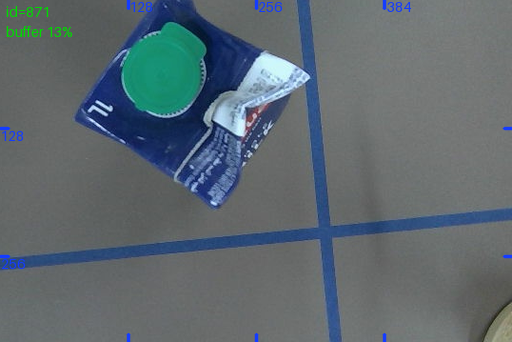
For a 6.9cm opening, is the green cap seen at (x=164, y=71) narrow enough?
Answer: Yep.
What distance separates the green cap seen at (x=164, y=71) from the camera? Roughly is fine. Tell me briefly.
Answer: From the lens, the green cap seen at (x=164, y=71) is about 17cm away.
